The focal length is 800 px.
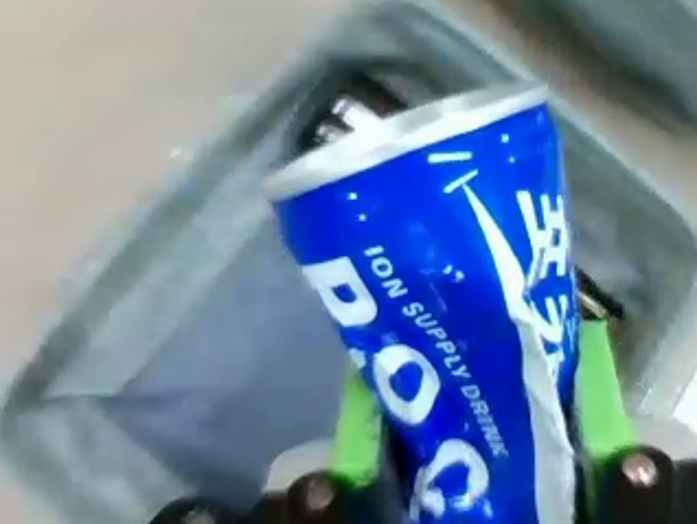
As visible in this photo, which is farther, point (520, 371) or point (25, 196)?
point (25, 196)

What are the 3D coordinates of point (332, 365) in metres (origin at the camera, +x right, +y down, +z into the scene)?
(-0.009, 0.052, 0.403)

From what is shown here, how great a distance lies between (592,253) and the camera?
1.342 feet

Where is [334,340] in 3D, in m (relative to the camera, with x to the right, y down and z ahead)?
(-0.008, 0.040, 0.405)

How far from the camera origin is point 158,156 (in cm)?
41.2

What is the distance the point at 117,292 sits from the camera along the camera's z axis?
0.387m

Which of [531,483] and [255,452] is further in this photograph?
[255,452]

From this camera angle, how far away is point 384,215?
112 mm

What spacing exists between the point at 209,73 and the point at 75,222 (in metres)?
0.108

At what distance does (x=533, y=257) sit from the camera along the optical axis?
116 millimetres

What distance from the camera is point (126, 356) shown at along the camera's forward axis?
1.271ft

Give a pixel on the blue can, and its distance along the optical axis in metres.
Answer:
(454, 369), 0.119 metres

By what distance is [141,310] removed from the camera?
39.1 centimetres

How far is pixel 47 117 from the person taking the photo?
1.342 feet

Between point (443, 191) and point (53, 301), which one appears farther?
point (53, 301)

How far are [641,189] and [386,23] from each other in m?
0.148

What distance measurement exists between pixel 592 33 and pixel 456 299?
326 mm
